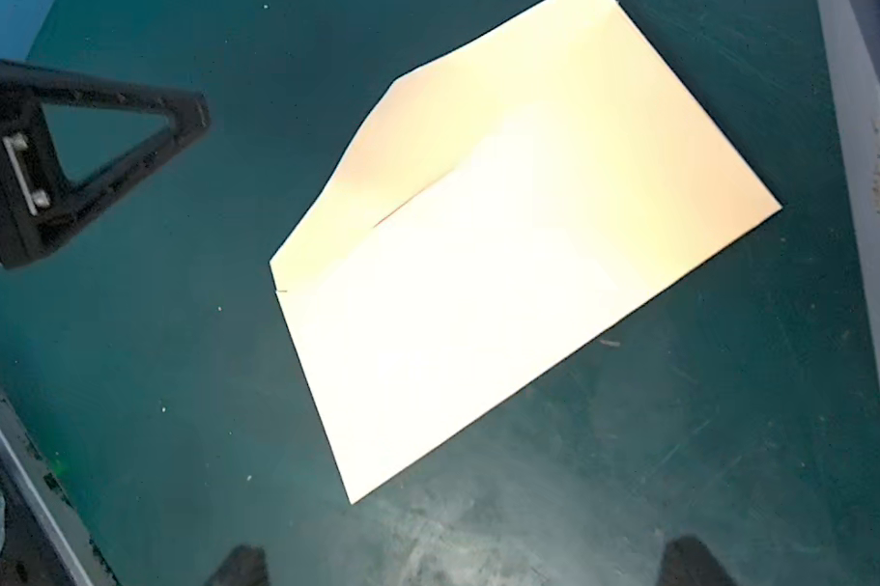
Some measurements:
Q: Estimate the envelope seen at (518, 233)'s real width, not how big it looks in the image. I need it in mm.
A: 222 millimetres
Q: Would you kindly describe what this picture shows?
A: The picture shows a pale, brightly lit envelope with its flap open on a dark green surface, with a black triangular frame at the left edge.
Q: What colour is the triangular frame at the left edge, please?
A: Black
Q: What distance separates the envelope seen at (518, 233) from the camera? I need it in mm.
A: 294 millimetres
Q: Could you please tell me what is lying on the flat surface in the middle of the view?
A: An envelope with its flap open is lying on the flat surface.
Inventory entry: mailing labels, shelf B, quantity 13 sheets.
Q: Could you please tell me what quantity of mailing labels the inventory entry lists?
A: 13 sheets
